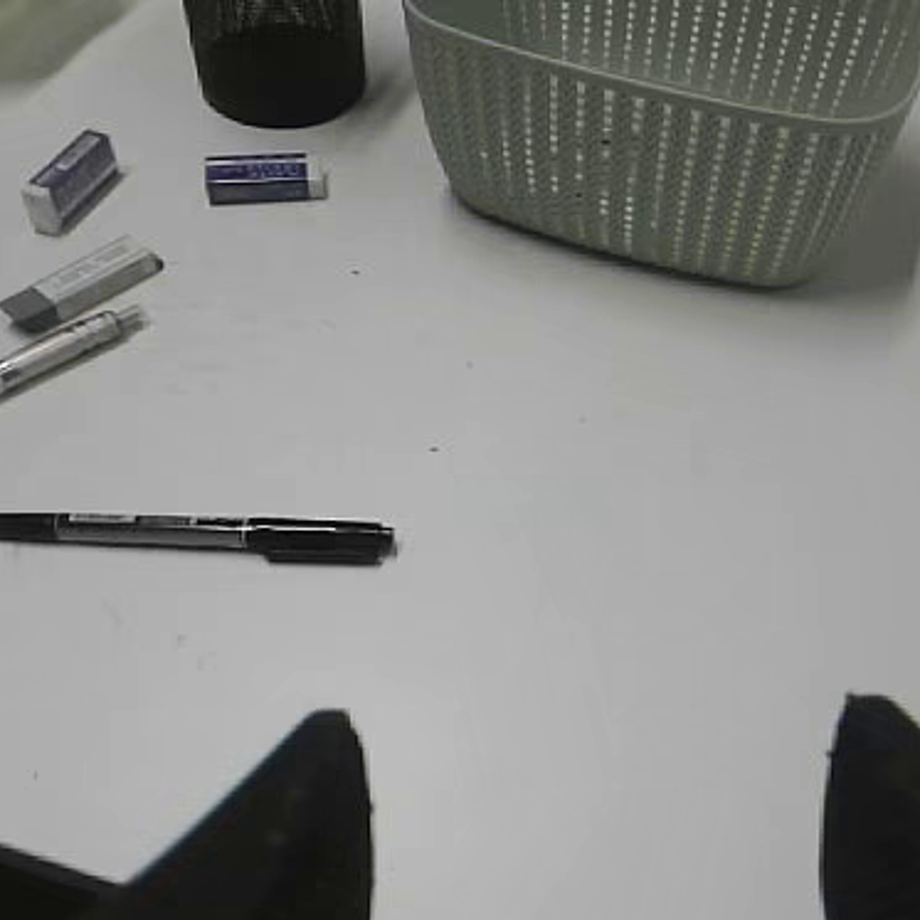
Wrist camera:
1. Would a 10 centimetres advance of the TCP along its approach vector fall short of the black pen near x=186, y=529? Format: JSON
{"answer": true}
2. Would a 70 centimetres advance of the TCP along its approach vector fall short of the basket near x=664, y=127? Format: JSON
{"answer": false}
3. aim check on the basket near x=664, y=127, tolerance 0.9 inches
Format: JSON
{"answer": false}
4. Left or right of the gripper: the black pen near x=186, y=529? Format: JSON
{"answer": "left"}
